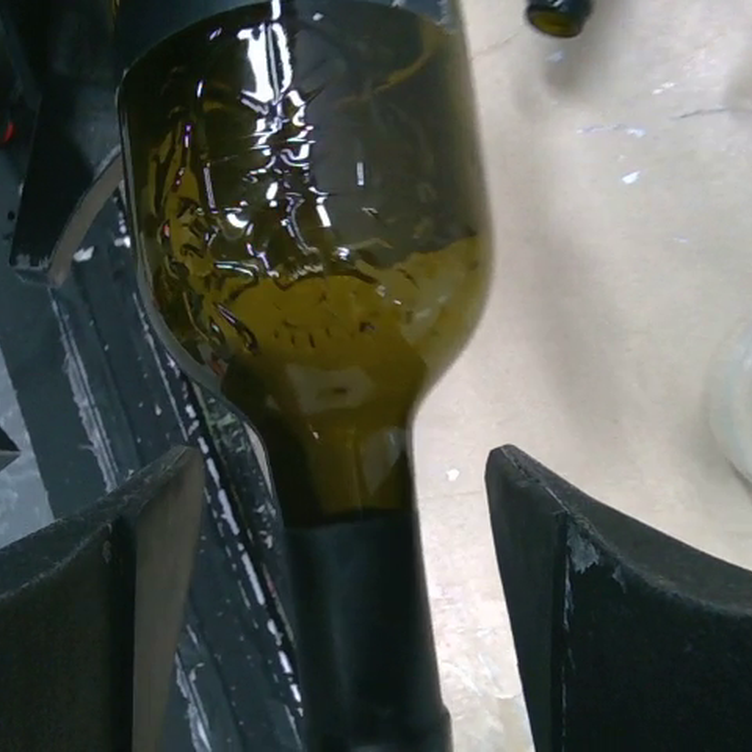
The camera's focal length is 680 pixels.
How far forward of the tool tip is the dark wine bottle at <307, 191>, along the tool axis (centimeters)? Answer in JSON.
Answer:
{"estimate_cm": 1.5}
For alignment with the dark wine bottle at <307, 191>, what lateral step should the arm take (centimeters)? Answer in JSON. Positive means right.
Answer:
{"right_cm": -0.6}
